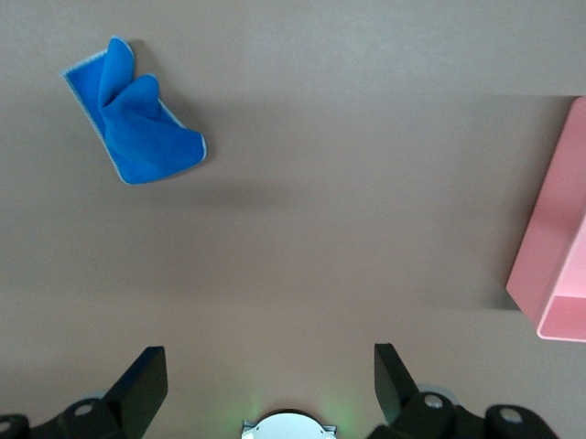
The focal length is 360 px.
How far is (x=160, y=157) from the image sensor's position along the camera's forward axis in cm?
45.9

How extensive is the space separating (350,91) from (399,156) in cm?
11.4

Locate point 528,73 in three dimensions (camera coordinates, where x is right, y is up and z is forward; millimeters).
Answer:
(298, 188, 447)

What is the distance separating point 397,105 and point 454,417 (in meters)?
0.432

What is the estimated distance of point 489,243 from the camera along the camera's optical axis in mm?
541

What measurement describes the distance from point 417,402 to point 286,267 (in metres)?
0.465

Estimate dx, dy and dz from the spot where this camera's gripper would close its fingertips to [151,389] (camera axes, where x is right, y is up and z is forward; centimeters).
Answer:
(-4.4, -0.4, -3.0)

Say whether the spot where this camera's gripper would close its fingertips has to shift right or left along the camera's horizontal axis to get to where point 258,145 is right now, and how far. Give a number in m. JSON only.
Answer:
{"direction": "left", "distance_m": 0.040}

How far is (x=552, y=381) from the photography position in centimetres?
64.6

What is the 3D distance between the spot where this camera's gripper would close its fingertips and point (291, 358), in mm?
512

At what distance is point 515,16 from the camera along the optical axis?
0.423m

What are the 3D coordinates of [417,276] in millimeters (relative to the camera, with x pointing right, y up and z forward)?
(197, -89, 567)

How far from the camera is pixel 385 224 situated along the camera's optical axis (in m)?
0.533

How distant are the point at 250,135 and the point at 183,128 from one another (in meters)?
0.089

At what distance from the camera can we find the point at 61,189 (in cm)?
52.5

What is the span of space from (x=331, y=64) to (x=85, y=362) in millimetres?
672

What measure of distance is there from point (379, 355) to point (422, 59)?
41.9 cm

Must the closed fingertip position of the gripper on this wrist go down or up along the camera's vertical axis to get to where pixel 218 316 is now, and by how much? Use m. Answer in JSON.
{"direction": "down", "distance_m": 0.105}

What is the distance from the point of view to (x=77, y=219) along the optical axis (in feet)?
1.780

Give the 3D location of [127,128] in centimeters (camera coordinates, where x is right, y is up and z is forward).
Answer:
(-19.4, 10.7, 40.7)

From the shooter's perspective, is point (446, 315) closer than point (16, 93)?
No

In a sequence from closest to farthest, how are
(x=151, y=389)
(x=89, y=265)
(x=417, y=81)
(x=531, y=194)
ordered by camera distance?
(x=151, y=389), (x=417, y=81), (x=531, y=194), (x=89, y=265)

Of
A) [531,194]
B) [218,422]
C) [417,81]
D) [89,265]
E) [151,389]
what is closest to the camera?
[151,389]

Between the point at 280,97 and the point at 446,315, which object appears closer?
the point at 280,97

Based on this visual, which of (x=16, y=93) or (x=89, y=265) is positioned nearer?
(x=16, y=93)

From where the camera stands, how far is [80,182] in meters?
0.520

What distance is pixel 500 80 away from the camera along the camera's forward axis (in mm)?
451
